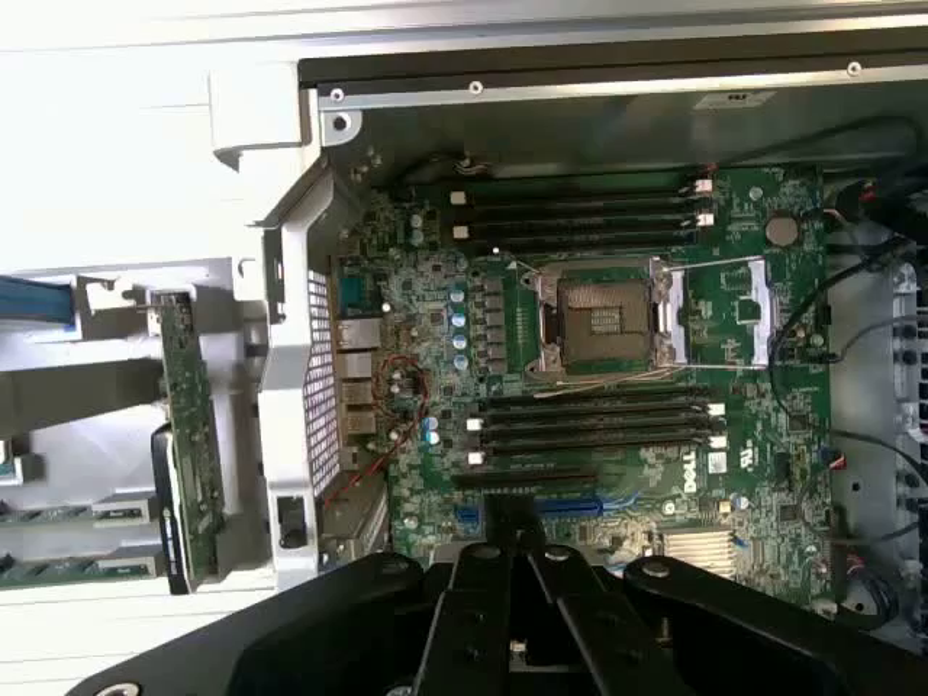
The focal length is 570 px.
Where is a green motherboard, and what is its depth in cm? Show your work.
Position in the image: (561, 334)
Endpoints: (576, 177), (586, 545)
Size in the image = √((586 − 576)² + (545 − 177)²) = 368 px
Physical size ≈ 23.4 cm
Distance = focal length × physical size / size in the image = 570 × 23.4 / 368 = 36.2 cm
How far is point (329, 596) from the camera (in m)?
0.093
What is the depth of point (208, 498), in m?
0.333
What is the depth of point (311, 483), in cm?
21.3
